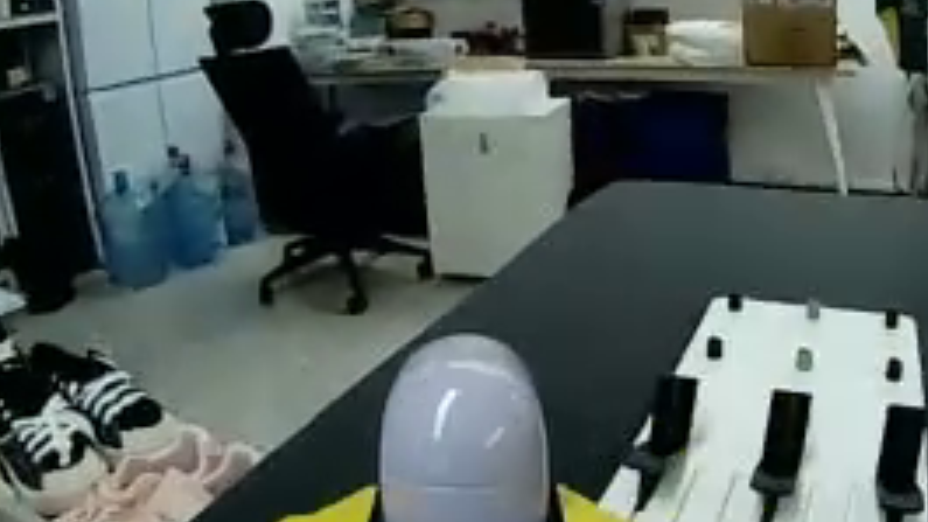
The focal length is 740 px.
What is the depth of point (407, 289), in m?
2.677
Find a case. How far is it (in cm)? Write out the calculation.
Location: (464, 474)
Edge pixels: (379, 504), (551, 504)
Size in pixels = 551 - 379 = 172 px
True size ~ 2.3 cm
Distance = focal length * true size / size in pixels = 740 * 2.3 / 172 = 9.9 cm
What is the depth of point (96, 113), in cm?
295.2
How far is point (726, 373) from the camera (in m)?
0.437
